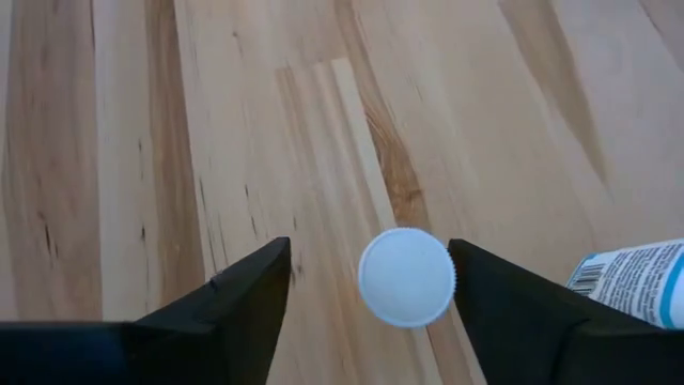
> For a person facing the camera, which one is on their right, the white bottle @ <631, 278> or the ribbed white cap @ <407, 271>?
the ribbed white cap
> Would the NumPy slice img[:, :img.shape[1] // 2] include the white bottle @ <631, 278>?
no
